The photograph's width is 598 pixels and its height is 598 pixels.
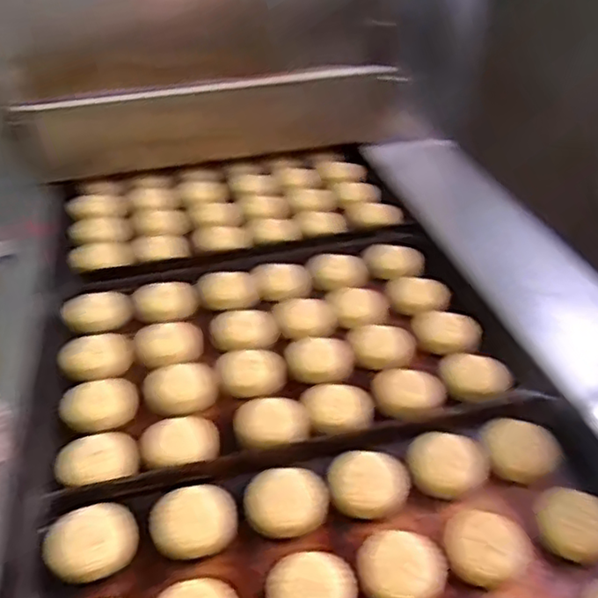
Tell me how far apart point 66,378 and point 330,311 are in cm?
37.5

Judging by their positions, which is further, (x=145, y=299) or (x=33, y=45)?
(x=33, y=45)

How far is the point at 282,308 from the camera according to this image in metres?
0.906

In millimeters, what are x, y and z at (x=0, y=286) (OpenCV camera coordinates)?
(-471, -20, 982)

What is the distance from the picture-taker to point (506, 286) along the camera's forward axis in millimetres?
1064

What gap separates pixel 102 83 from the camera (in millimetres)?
1118

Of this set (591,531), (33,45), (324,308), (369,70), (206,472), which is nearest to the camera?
(591,531)

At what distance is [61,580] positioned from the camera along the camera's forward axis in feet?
1.932

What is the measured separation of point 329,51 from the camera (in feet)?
3.905

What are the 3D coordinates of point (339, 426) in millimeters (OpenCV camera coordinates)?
(47, 151, 737)

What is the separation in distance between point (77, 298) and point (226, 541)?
474mm

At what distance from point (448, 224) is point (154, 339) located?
556 millimetres

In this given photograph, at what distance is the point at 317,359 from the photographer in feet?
2.697

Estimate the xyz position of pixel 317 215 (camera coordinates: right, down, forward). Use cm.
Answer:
(3.2, -15.0, 111.0)

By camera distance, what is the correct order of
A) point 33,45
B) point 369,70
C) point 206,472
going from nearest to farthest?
point 206,472
point 33,45
point 369,70

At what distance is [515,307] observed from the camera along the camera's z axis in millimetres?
1028

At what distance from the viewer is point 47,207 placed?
3.726 feet

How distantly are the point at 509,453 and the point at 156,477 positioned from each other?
389 mm

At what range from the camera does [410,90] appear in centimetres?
127.2

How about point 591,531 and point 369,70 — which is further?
point 369,70

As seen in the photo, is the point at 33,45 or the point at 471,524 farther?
the point at 33,45

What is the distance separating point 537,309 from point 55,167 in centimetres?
88.5

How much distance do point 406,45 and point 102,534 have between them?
103.9cm
